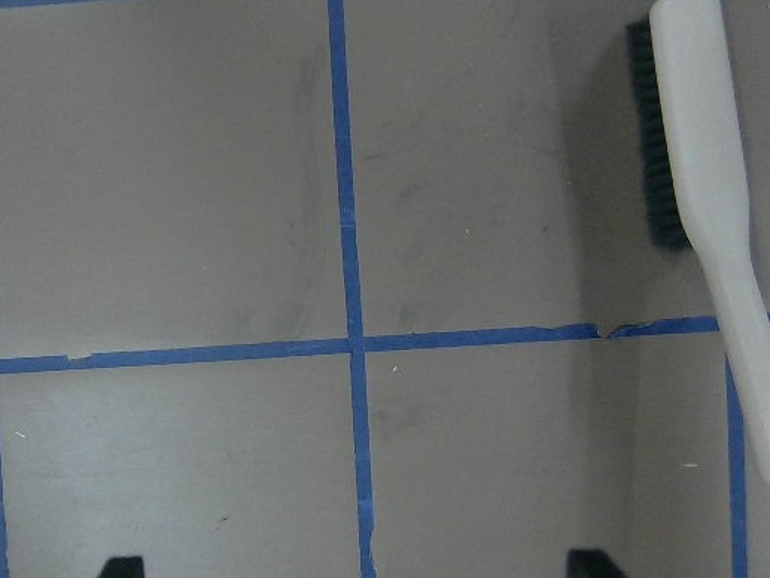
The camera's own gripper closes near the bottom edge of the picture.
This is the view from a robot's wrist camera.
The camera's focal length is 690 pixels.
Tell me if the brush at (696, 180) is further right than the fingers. Yes.
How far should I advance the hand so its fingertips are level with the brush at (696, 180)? 234 mm ahead.
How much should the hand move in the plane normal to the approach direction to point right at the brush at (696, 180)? Shift 208 mm right and 114 mm up.
